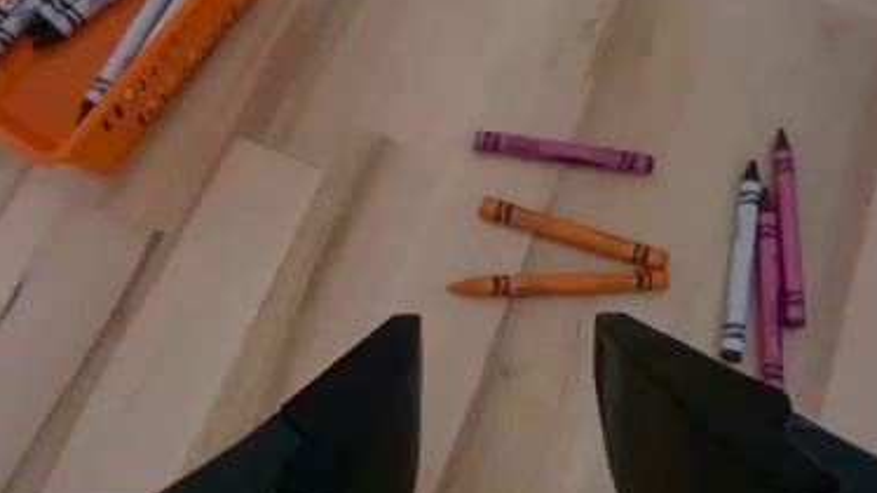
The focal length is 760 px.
how far the white crayon at (744, 240) from gripper fingers
[1] 0.525 m [2] 0.248 m
Answer: [2] 0.248 m
how far the magenta crayon at (495, 144) from gripper fingers
[1] 0.230 m [2] 0.147 m [3] 0.094 m
Answer: [1] 0.230 m
how far the orange crayon at (547, 226) from gripper fingers
[1] 0.442 m [2] 0.216 m [3] 0.105 m
Answer: [2] 0.216 m
